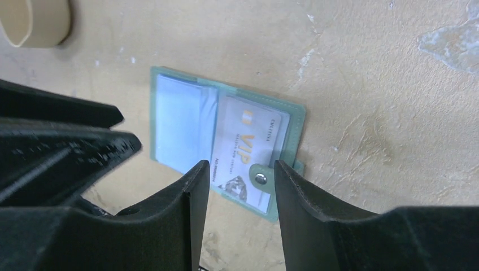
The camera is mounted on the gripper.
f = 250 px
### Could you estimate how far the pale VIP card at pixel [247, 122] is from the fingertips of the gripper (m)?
0.06 meters

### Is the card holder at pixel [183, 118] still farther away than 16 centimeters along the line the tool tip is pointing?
No

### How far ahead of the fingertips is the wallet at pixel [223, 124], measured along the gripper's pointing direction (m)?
0.06 meters

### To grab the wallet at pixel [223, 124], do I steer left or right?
Left

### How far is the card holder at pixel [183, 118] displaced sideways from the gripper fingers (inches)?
Left 2 inches

